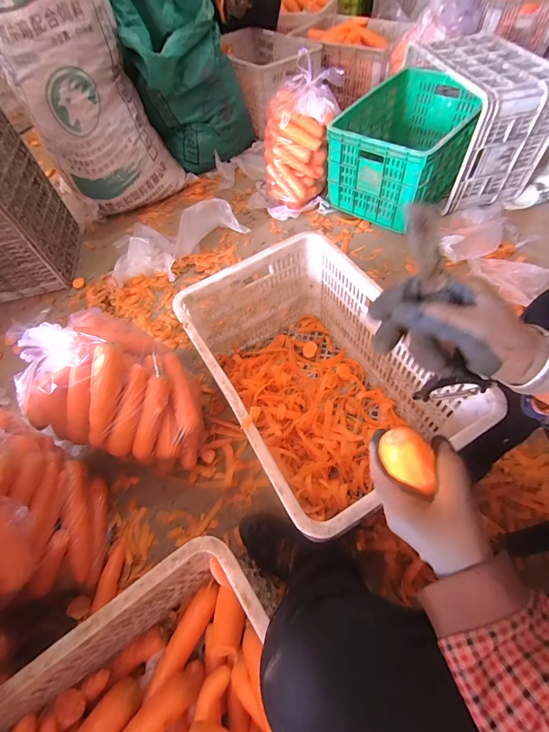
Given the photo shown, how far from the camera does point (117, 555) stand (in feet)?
2.16

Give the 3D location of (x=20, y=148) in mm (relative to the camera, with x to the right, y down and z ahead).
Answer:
(-738, -630, 954)

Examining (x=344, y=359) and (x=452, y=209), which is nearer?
(x=344, y=359)

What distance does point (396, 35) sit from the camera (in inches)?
58.25

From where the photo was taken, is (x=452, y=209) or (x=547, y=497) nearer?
(x=547, y=497)

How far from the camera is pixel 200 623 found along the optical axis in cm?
56.0

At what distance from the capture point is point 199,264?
3.578ft

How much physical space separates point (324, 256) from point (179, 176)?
0.92m

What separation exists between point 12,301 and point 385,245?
1.22m

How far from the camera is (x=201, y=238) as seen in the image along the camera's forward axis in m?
1.13

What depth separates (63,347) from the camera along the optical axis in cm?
62.8

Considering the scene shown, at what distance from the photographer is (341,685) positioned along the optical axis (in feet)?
0.81

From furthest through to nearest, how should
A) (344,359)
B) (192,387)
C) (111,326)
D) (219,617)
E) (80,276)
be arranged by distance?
(80,276)
(344,359)
(192,387)
(111,326)
(219,617)

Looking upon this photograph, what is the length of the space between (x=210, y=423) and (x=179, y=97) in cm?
113.3

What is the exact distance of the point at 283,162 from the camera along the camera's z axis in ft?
3.60

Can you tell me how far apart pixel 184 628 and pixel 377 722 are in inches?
16.75

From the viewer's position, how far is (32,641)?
55.1cm

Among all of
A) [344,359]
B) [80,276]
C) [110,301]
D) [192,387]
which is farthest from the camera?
[80,276]

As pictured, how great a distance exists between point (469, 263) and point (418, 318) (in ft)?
2.97

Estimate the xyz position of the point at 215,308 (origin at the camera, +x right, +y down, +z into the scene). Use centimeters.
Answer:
(-13.2, -13.0, 73.9)

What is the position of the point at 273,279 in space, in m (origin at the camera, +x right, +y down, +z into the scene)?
(-0.002, -0.201, 0.761)

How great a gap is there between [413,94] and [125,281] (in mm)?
1217

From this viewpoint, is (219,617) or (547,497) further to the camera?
(547,497)
